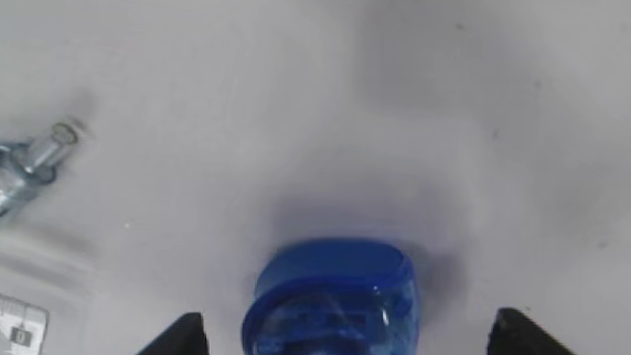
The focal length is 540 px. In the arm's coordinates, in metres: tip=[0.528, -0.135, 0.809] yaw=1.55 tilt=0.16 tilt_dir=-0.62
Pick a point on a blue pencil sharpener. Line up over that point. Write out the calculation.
Blue pencil sharpener: pixel (331, 324)
Where the gripper would land: (344, 323)
Gap right in the picture ≈ -0.002 m
Gap up in the picture ≈ -0.001 m
Picture right, in the arm's axes = (cos(yaw), sin(yaw)) = (cos(1.55), sin(1.55)) = (0.021, 1.000)
Picture up, in the arm's axes = (-sin(yaw), cos(yaw)) = (-1.000, 0.021)
Move = gap right * picture right + gap up * picture up = -0.002 * (0.021, 1.000) + (-0.001) * (-1.000, 0.021) = (0.001, -0.002) m
New position = tip + move = (0.528, -0.135) + (0.001, -0.002) = (0.529, -0.137) m
Length of the move = sqrt(0.001^2 + (-0.002)^2) = 0.002 m
Lined up before moving (within 0.02 m)? 0.002 < 0.02, so yes
